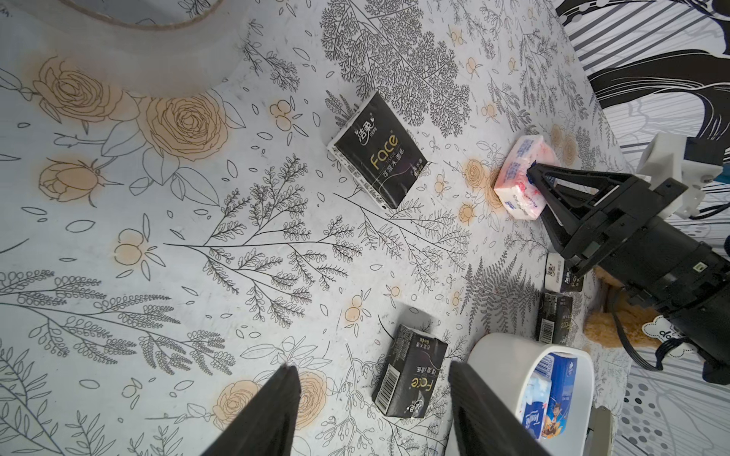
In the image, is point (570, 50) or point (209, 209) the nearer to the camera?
point (209, 209)

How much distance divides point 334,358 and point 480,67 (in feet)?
0.945

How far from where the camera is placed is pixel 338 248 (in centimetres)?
19.1

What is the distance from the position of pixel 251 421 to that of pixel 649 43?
1.770 feet

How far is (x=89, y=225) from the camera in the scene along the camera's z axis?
124mm

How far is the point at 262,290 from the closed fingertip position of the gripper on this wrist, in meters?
0.099

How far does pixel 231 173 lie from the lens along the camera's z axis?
6.01 inches

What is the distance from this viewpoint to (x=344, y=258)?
0.637 ft

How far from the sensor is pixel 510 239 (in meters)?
0.304

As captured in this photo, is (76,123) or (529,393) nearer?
(76,123)

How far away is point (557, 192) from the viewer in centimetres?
25.9

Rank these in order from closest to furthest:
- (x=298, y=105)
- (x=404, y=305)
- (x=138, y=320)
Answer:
1. (x=138, y=320)
2. (x=298, y=105)
3. (x=404, y=305)

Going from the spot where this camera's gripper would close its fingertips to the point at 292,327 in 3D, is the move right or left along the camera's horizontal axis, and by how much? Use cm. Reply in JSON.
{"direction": "left", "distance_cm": 5.3}

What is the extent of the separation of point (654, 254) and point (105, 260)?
0.374 meters

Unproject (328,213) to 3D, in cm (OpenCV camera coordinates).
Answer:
(-2.9, -1.1, 18.6)

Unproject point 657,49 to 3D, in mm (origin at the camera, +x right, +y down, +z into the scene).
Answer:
(370, -217, 328)

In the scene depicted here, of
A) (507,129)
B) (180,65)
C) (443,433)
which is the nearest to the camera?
(180,65)

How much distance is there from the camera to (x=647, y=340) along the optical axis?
1.260ft

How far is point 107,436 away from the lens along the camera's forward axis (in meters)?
0.132

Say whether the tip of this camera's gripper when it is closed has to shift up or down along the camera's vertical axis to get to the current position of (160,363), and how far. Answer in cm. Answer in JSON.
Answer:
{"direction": "down", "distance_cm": 1.9}

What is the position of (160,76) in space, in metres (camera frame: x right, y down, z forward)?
(-0.094, -0.065, 0.116)

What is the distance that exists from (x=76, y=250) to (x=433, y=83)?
0.259m

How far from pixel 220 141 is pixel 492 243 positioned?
27.1 centimetres

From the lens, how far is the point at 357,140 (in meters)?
0.168

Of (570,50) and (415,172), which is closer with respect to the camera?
(415,172)

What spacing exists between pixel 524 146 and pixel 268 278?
11.37 inches

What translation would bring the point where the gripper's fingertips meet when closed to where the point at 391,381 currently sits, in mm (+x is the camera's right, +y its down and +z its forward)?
(18, 63, 109)
